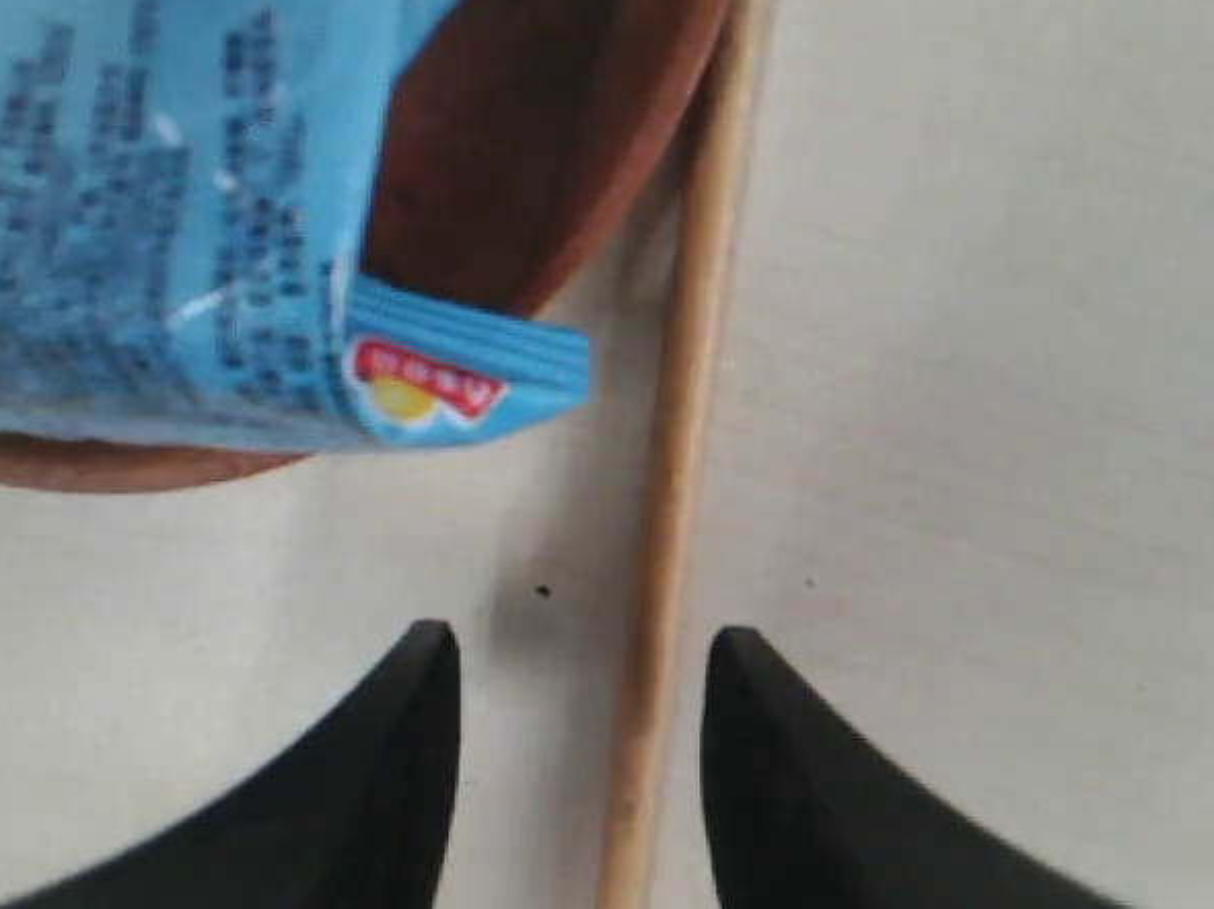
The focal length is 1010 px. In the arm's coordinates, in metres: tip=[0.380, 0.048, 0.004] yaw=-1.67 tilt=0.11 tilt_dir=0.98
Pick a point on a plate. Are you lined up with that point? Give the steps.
Plate: pixel (533, 179)
Spot straight below the gripper: (576, 658)
Gap right in the image ≈ -0.007 m
Gap up in the image ≈ 0.062 m
Image right, in the arm's axes = (cos(yaw), sin(yaw)) = (cos(-1.67), sin(-1.67)) = (-0.099, -0.995)
Image up, in the arm's axes = (-sin(yaw), cos(yaw)) = (0.995, -0.099)
Move = gap right × image right + gap up × image up = -0.007 × (-0.099, -0.995) + 0.062 × (0.995, -0.099) = (0.062, 0.001) m
Target = tip + move = (0.380, 0.048) + (0.062, 0.001) = (0.442, 0.049) m
Distance to move = √(0.062² + 0.001²) = 0.062 m
Lined up (within 0.02 m)? 0.062 ≥ 0.02, so no
